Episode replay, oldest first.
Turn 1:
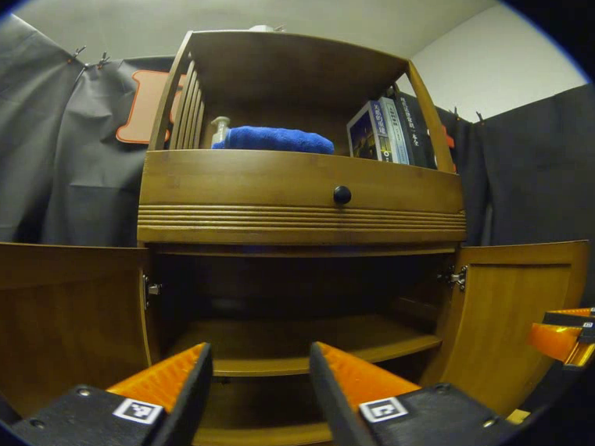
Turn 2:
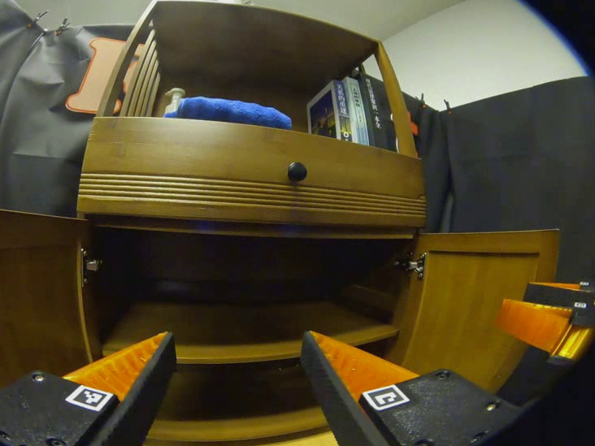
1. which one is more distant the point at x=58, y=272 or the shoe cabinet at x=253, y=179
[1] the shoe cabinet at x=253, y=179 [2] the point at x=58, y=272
1
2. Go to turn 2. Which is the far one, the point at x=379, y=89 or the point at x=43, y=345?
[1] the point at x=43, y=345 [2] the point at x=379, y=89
2
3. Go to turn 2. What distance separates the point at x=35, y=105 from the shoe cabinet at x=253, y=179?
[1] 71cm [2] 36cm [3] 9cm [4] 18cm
1
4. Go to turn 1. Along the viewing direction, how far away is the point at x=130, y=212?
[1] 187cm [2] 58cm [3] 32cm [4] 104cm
2
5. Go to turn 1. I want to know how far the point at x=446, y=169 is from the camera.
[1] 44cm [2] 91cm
1
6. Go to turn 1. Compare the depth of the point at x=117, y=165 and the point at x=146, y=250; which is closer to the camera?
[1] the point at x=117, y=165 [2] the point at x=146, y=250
2
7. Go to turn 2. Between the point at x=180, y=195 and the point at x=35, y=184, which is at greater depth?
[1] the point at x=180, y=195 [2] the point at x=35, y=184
2
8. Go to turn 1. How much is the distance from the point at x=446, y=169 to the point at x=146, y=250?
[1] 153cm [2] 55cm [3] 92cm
2
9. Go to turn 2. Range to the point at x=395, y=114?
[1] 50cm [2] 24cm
1
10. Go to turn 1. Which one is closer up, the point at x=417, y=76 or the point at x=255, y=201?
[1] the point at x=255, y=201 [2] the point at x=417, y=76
1
